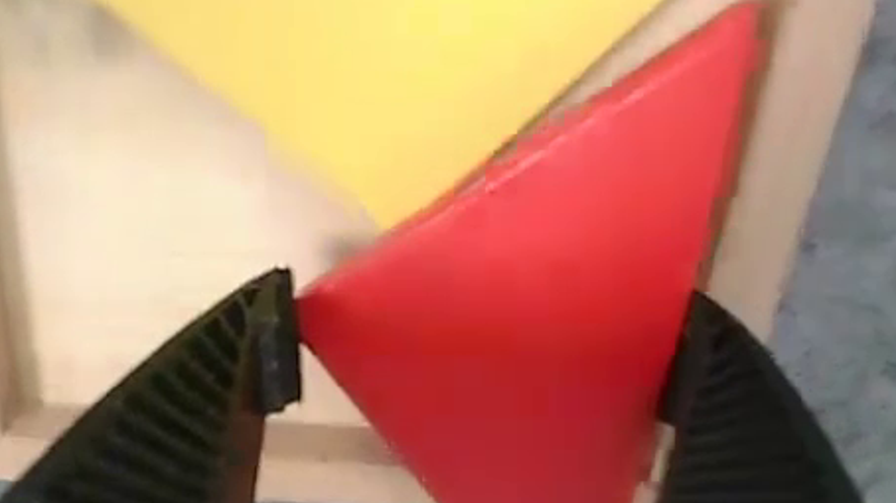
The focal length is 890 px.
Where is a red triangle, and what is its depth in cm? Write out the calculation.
Pixel: (502, 332)
Edges: (379, 244), (677, 327)
Size in the image = √((677 − 379)² + (327 − 244)²) = 309 px
Physical size ≈ 3.9 cm
Distance = focal length × physical size ÷ size in the image = 890 × 3.9 ÷ 309 = 11.2 cm
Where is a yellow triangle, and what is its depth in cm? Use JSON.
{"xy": [397, 6], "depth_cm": 11.7}
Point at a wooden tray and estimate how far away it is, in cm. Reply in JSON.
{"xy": [68, 229], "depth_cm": 13.6}
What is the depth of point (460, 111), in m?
0.12
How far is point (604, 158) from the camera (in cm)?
11.0
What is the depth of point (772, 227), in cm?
13.1
